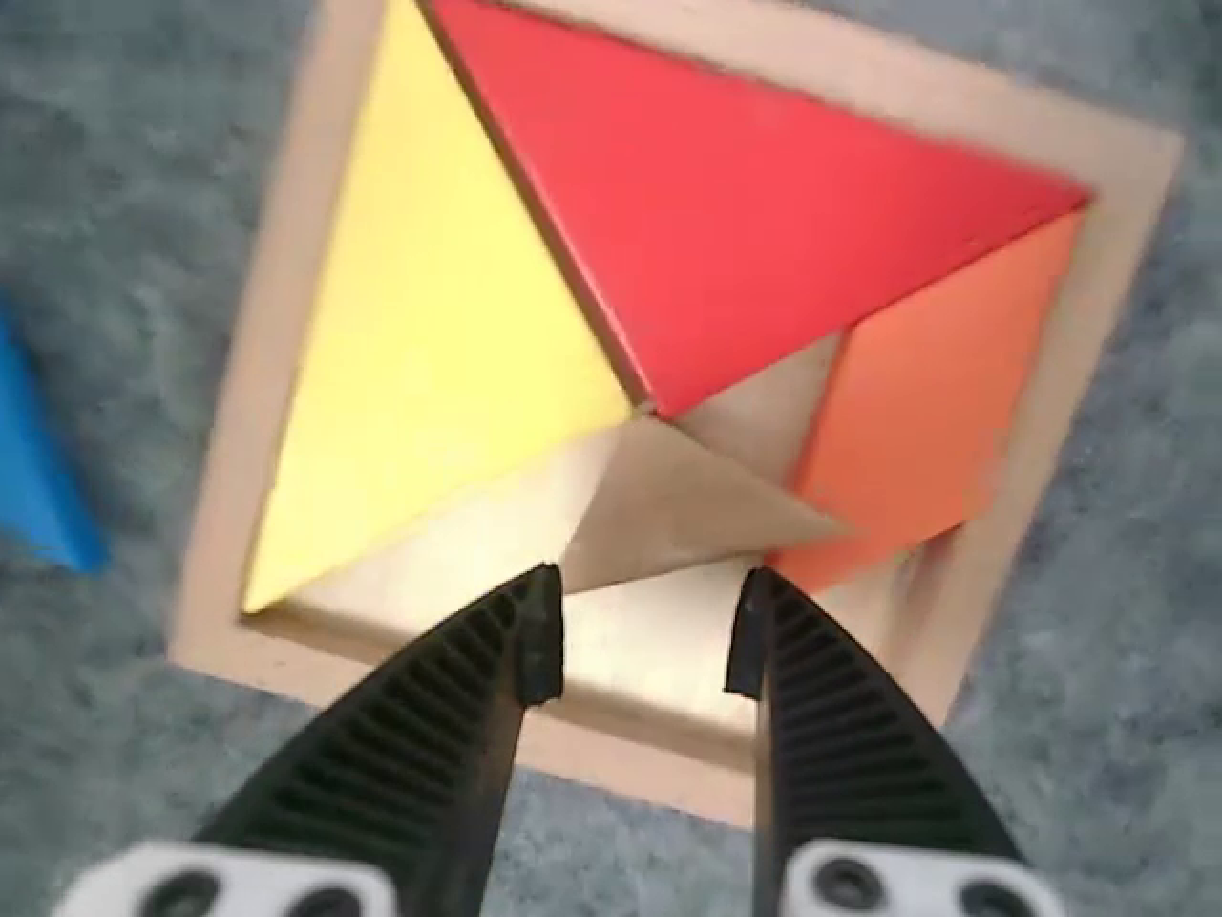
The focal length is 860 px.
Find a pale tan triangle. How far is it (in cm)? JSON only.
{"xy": [676, 505], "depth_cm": 13.0}
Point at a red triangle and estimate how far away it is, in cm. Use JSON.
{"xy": [739, 218], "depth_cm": 12.3}
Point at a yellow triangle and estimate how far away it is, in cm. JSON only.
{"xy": [451, 362], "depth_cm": 13.0}
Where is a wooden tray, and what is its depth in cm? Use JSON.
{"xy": [631, 730], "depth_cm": 14.2}
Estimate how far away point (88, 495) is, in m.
0.143
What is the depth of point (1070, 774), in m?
0.149
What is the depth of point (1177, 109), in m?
0.128
